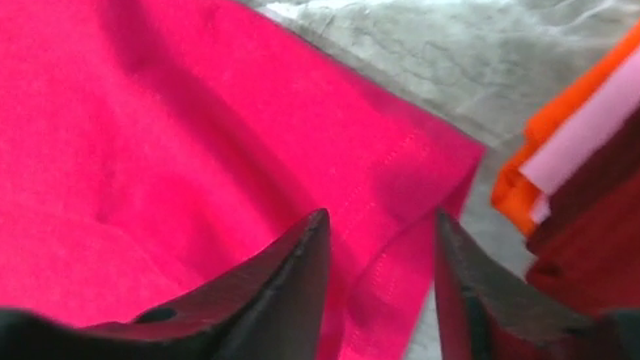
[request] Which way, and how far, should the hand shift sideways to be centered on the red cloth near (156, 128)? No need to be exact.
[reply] 3 inches to the left.
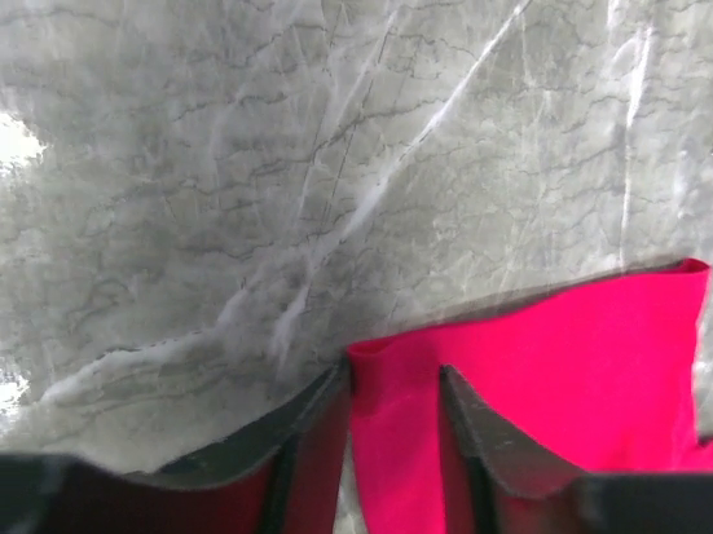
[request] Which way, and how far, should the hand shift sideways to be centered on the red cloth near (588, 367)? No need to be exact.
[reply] 3 inches to the right.
